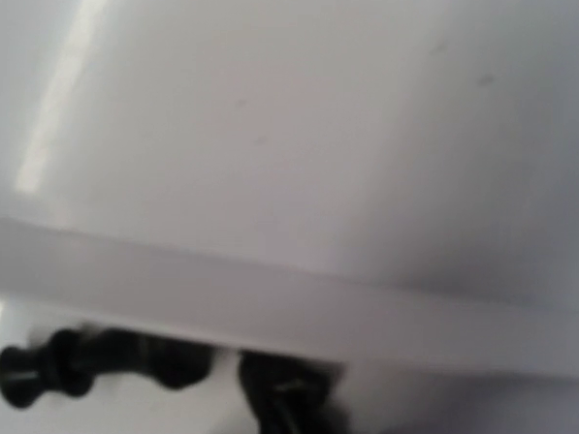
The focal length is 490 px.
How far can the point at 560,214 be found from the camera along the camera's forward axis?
9.2 cm

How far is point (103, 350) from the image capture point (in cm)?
8.1

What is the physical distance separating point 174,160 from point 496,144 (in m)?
0.059

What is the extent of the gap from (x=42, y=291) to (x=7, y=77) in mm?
40

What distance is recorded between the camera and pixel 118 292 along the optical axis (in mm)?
87

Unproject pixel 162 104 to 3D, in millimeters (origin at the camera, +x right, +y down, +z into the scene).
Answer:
(-22, -19, 83)

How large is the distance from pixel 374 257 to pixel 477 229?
21mm

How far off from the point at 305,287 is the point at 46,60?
0.204ft

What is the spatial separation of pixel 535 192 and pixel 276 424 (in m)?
0.067

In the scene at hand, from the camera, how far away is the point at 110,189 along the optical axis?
84 mm

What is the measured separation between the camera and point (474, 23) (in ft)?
0.278

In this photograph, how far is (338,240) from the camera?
9.0 cm

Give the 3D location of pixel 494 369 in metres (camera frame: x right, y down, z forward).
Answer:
(0.042, 0.031, 0.094)

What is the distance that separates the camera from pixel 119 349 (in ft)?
0.264

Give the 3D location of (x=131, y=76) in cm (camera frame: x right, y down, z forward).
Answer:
(-2.7, -2.4, 8.1)

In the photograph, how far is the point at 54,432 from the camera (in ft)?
0.301

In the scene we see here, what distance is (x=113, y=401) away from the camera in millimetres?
91

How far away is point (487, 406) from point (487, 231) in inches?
1.48
